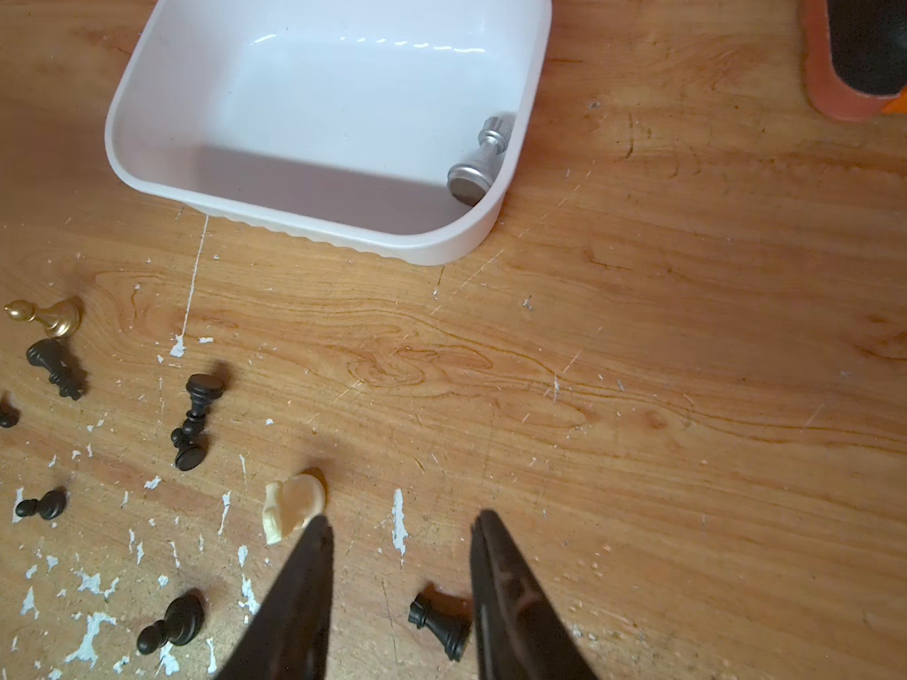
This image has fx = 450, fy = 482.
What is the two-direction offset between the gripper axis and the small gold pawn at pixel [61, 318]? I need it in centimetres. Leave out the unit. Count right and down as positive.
(-24.1, 7.3)
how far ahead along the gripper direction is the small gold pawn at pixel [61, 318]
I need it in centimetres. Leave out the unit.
20.4
